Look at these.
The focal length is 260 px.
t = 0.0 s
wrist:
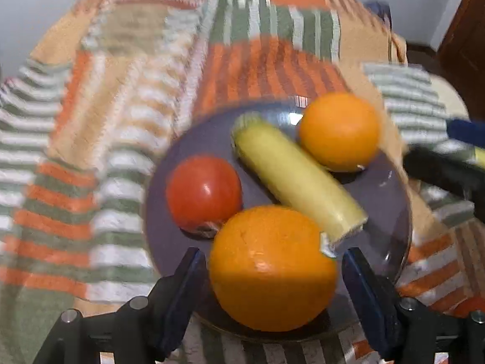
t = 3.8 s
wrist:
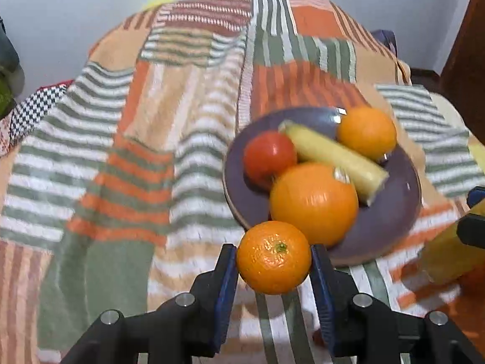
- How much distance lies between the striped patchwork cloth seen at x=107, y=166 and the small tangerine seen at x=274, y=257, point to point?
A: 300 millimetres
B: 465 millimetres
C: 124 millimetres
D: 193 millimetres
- D
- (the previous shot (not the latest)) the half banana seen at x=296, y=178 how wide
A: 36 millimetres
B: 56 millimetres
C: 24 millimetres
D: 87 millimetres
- A
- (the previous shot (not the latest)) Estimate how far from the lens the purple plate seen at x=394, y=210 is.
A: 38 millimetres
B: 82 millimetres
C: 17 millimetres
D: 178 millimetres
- D
